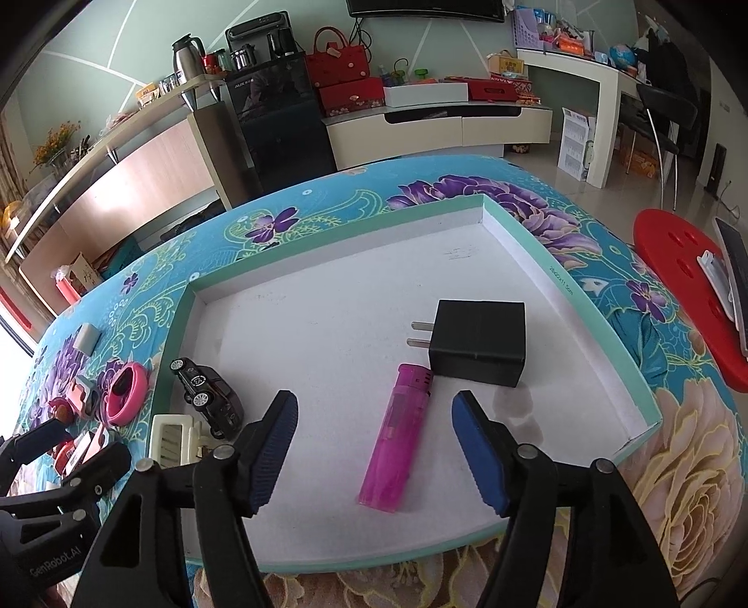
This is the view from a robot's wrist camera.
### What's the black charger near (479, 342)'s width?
43 millimeters

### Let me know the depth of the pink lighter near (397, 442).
133 millimeters

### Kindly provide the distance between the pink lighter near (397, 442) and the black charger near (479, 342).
65 millimeters

